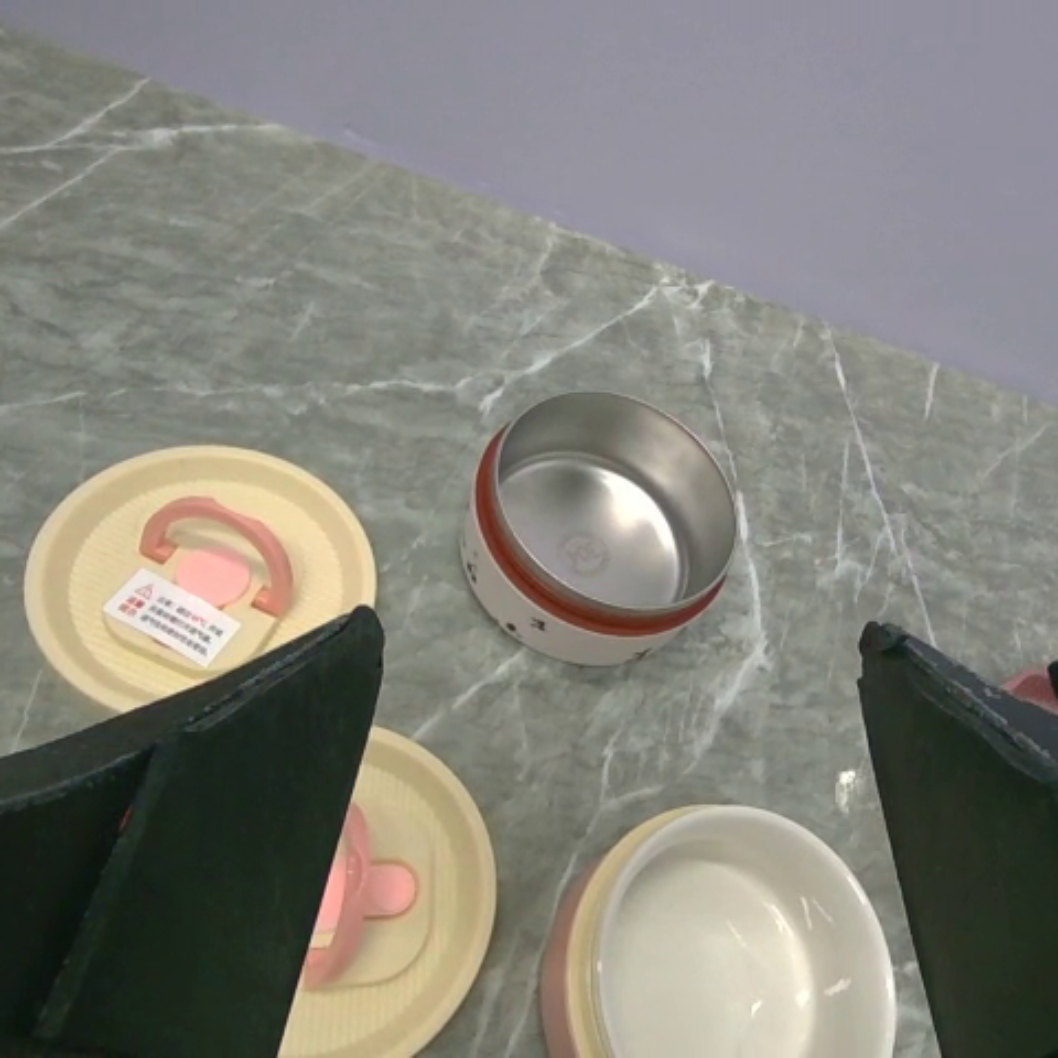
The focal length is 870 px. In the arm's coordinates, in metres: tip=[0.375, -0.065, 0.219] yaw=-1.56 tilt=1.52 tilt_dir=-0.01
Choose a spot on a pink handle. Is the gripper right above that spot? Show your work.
Pink handle: at (157, 545)
Going straight down, the gripper lands at: (410, 888)
Gap right in the image ≈ -0.111 m
Gap up in the image ≈ 0.105 m
Image right, in the arm's axes = (cos(yaw), sin(yaw)) = (cos(-1.56), sin(-1.56)) = (0.011, -1.000)
Image up, in the arm's axes = (-sin(yaw), cos(yaw)) = (1.000, 0.011)
Move = gap right × image right + gap up × image up = -0.111 × (0.011, -1.000) + 0.105 × (1.000, 0.011) = (0.104, 0.112) m
Goal = tip + move = (0.375, -0.065) + (0.104, 0.112) = (0.479, 0.047) m
Length of the move = √(0.104² + 0.112²) = 0.153 m
Lined up (within 0.02 m)? 0.153 ≥ 0.02, so no
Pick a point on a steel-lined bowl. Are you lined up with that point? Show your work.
Steel-lined bowl: at (613, 501)
Going straight down, the gripper lands at: (410, 888)
Gap right in the image ≈ 0.065 m
Gap up in the image ≈ 0.185 m
Image right, in the arm's axes = (cos(yaw), sin(yaw)) = (cos(-1.56), sin(-1.56)) = (0.011, -1.000)
Image up, in the arm's axes = (-sin(yaw), cos(yaw)) = (1.000, 0.011)
Move = gap right × image right + gap up × image up = 0.065 × (0.011, -1.000) + 0.185 × (1.000, 0.011) = (0.186, -0.063) m
Goal = tip + move = (0.375, -0.065) + (0.186, -0.063) = (0.561, -0.128) m
Length of the move = √(0.186² + (-0.063)²) = 0.196 m
Lined up (within 0.02 m)? 0.196 ≥ 0.02, so no
